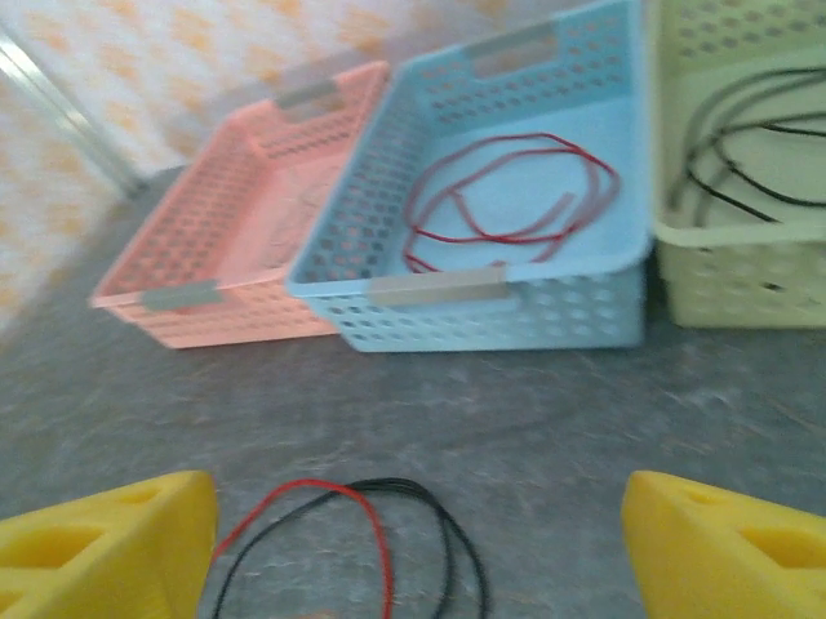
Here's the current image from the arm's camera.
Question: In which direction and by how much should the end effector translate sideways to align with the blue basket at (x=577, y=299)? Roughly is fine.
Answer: 8 centimeters to the right

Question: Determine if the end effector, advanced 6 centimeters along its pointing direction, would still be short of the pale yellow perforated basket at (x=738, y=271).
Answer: Yes

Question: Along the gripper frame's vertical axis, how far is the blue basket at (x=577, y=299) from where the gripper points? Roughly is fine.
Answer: 4 centimeters down

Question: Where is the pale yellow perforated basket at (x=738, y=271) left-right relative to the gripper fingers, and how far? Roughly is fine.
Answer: 15 centimeters to the right

